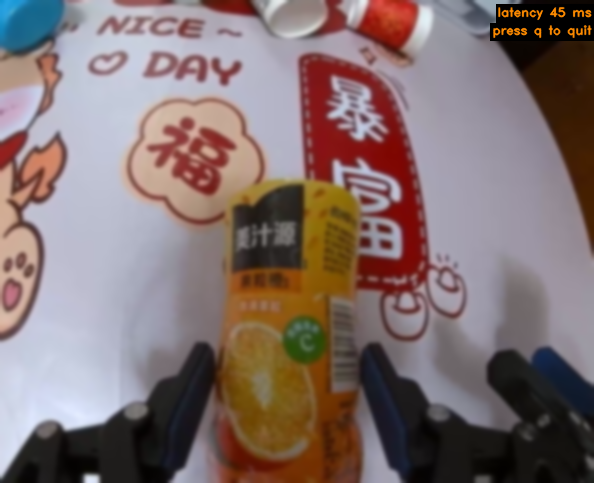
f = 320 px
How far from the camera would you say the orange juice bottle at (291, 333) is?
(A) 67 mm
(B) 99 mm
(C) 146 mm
B
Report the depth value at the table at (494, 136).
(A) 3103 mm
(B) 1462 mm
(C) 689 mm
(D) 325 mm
D
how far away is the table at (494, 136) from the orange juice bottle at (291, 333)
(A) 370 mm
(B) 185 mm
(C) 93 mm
A
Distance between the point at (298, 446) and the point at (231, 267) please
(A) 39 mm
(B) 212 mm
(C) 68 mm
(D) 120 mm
C
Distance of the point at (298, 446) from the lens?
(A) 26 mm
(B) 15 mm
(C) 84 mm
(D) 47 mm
C
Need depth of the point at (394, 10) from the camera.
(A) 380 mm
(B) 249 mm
B
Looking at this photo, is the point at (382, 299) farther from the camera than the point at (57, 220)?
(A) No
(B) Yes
B
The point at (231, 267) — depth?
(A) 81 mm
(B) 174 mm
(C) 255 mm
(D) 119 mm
D
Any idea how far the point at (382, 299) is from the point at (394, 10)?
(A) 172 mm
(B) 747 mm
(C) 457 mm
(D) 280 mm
D
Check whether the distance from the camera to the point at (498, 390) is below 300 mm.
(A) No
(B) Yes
B
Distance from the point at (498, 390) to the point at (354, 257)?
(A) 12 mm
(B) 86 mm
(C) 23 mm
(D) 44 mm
B
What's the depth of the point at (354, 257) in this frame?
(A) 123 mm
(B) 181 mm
A
